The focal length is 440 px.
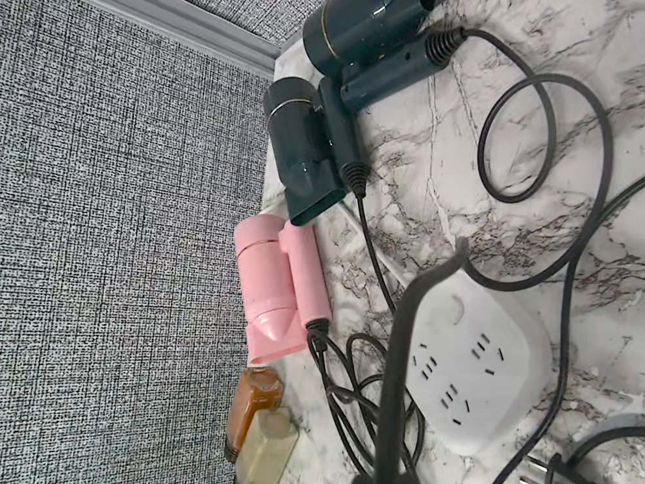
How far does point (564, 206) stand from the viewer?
0.265 metres

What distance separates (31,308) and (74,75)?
288mm

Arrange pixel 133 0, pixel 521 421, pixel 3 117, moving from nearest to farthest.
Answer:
pixel 521 421 < pixel 3 117 < pixel 133 0

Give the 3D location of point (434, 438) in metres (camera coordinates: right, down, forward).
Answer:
(0.090, 0.146, 0.334)

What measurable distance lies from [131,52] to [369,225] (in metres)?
0.460

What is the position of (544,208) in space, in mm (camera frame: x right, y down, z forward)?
(152, -21, 278)

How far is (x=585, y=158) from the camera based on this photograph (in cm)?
25.7

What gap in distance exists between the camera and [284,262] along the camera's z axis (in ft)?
1.677

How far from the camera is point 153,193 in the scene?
2.245ft

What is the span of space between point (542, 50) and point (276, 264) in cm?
33.4

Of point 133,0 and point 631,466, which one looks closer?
point 631,466

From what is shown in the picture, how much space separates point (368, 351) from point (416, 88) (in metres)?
0.241

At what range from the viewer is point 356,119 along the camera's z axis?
1.609ft

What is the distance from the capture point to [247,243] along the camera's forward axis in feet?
1.767

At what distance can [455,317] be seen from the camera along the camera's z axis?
0.294 meters

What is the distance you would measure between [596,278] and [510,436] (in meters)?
0.115

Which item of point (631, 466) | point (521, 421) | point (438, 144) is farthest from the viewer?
point (438, 144)

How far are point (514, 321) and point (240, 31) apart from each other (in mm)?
644

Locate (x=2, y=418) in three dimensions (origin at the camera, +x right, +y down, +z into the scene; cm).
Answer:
(-36.9, 19.5, 57.7)

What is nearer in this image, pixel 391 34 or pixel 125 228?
pixel 391 34

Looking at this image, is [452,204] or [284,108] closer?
[452,204]

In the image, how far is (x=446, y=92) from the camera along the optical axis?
37.6 cm

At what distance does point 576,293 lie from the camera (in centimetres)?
25.0
